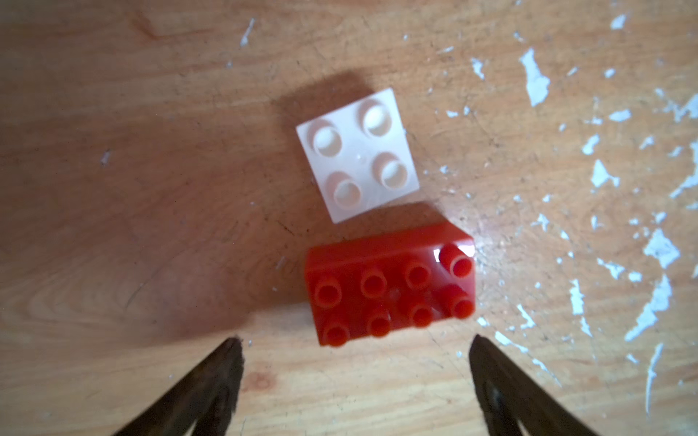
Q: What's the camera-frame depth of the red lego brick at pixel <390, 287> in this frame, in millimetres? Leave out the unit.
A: 89
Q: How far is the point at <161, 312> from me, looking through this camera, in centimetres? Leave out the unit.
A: 10.3
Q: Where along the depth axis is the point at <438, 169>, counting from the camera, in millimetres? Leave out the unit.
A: 102
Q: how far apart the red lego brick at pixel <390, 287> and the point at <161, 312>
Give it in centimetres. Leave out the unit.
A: 9.7
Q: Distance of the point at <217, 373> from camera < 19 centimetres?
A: yep
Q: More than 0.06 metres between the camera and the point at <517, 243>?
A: yep
